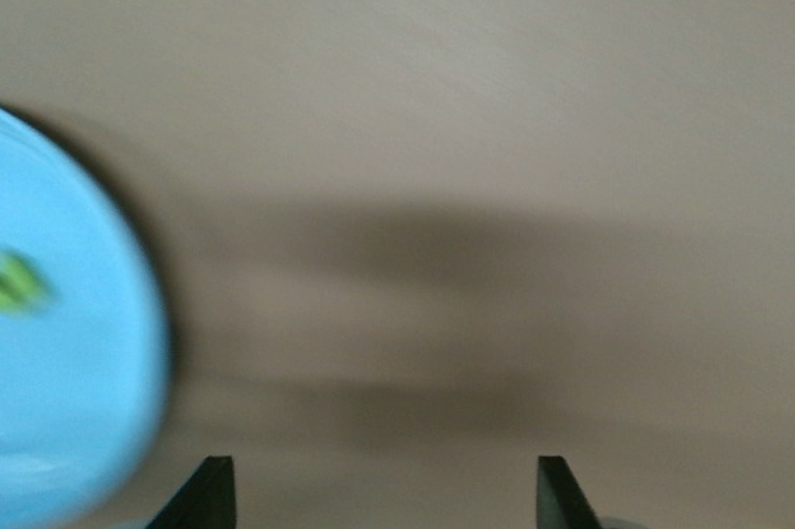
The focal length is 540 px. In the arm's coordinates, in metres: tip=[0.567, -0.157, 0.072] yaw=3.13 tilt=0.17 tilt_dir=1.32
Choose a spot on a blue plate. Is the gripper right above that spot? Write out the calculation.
Blue plate: at (67, 309)
Going straight down, the gripper lands at: (404, 359)
Offset right in the image: about -0.145 m
Offset up in the image: about 0.027 m
Image right, in the arm's axes = (cos(yaw), sin(yaw)) = (cos(3.13), sin(3.13)) = (-1.000, 0.012)
Image up, in the arm's axes = (-sin(yaw), cos(yaw)) = (-0.012, -1.000)
Move = offset right * image right + offset up * image up = -0.145 * (-1.000, 0.012) + 0.027 * (-0.012, -1.000) = (0.145, -0.029) m
New position = tip + move = (0.567, -0.157) + (0.145, -0.029) = (0.712, -0.186) m
Length of the move = sqrt(0.145^2 + (-0.029)^2) = 0.148 m
Lined up (within 0.02 m)? 0.148 >= 0.02, so no
